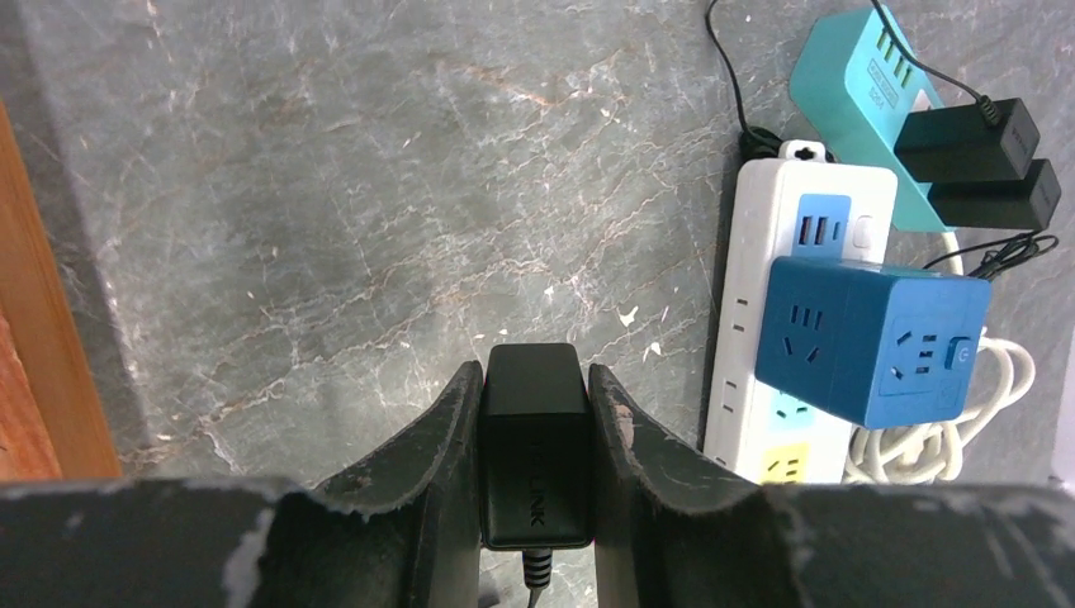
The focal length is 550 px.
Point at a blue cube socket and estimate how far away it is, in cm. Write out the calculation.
Location: (871, 326)
Edge pixels: (859, 423), (882, 264)
Apparent size = sqrt((882 - 859)**2 + (423 - 264)**2) = 161 px
True size ~ 6.0 cm
Depth = focal length * true size / apparent size = 550 * 6.0 / 161 = 20.5 cm
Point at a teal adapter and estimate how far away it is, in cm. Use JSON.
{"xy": [856, 85], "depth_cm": 26.4}
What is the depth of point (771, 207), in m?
0.245
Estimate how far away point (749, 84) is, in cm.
27.0
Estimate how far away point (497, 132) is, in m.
0.207
